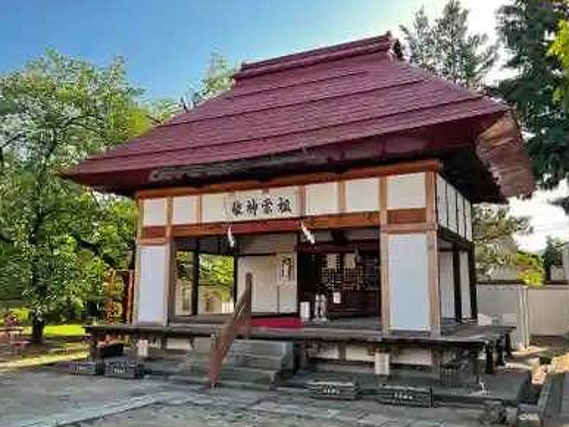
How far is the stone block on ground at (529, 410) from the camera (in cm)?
656.6
